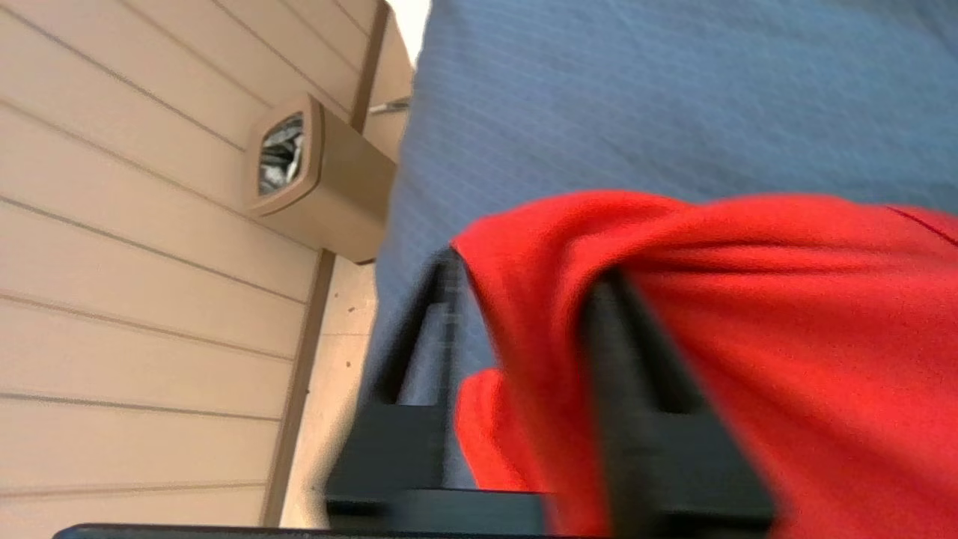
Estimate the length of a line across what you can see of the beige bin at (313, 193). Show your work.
Actual size ≈ 24.9 cm
Edge pixels: (293, 237), (346, 124)
Apparent size = √((346 - 293)² + (237 - 124)²) = 125 px
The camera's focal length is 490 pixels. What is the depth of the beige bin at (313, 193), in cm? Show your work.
Depth = focal length × actual size / apparent size = 490 × 24.9 / 125 = 97.6 cm
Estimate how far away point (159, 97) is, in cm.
82.4
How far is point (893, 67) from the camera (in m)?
0.156
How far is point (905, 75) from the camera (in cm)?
15.4
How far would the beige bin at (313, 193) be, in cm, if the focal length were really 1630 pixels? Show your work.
Depth = focal length × actual size / apparent size = 1630 × 24.9 / 125 = 324.7 cm
